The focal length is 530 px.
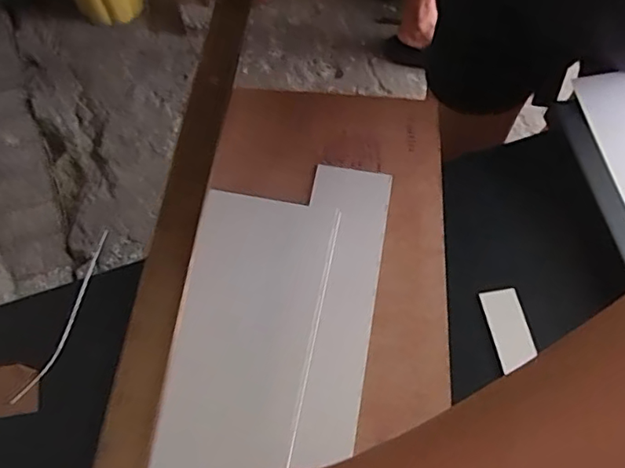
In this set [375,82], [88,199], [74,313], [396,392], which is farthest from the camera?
[375,82]

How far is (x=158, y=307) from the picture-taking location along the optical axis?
270 mm

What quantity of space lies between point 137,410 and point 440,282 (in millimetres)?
203

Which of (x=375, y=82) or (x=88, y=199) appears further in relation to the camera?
(x=375, y=82)

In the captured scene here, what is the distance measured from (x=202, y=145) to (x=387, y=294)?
14.7cm

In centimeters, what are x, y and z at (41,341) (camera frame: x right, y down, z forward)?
(-16.8, 6.8, 33.8)

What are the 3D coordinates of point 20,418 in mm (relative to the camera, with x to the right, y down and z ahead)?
(-170, 109, 315)

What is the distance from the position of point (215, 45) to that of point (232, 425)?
9.26 inches

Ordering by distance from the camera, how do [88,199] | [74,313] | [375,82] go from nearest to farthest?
[74,313] < [88,199] < [375,82]

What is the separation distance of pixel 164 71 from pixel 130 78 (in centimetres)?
8.7

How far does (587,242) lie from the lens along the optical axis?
0.363 metres

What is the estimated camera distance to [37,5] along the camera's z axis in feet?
4.950

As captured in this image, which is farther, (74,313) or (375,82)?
(375,82)

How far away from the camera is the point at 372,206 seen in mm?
373

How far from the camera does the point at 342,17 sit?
58.34 inches

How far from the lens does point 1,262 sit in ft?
3.912

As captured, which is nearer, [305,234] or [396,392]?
[396,392]

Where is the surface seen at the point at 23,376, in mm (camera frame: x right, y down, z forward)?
(-174, 87, 327)

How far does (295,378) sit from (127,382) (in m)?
0.104

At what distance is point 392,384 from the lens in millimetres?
317

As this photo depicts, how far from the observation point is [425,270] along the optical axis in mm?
356

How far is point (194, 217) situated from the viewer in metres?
0.292

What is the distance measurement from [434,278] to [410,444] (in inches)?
6.24
